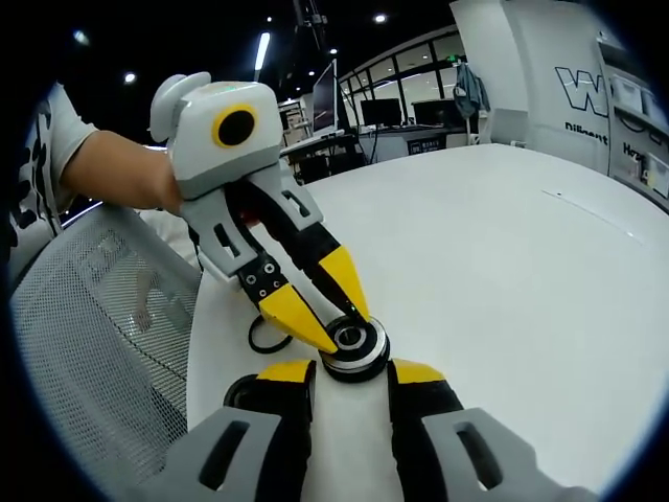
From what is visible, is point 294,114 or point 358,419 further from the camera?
point 294,114

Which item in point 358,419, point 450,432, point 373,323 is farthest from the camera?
point 373,323

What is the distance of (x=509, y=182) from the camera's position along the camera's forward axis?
0.329 metres

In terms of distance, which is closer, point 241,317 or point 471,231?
point 241,317

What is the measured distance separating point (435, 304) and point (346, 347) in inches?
3.02

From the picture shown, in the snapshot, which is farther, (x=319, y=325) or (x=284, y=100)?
(x=284, y=100)

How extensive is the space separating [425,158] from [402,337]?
0.606 m

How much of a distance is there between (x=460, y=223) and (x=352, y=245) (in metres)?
0.134

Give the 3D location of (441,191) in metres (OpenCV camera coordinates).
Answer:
(0.164, -0.109, 0.337)

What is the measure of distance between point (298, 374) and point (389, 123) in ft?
9.042

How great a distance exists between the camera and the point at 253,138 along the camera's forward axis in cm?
11.3

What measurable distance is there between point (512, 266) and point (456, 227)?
3.51 inches

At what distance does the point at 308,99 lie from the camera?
3840 mm

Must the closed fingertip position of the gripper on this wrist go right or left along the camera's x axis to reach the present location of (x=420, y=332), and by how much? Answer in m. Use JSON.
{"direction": "right", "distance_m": 0.047}

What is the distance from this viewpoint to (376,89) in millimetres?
3375

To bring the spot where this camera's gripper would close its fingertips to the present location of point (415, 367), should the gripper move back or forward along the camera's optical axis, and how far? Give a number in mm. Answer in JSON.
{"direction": "back", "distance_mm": 36}

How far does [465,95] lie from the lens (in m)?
1.453

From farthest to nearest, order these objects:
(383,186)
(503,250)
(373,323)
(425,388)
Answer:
(383,186)
(503,250)
(373,323)
(425,388)

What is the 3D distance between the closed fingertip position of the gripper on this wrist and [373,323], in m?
0.026

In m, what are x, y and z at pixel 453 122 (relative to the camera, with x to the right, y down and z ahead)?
(1.137, -1.398, 1.799)

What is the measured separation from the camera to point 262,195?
0.464ft

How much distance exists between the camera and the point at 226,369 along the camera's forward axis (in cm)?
13.9

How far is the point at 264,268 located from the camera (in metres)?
0.116

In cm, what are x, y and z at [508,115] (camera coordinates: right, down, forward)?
(159.2, -136.9, 136.0)

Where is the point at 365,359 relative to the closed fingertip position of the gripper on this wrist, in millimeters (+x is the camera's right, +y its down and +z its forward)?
(8, -6, -13)

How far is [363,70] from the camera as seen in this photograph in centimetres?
326.6
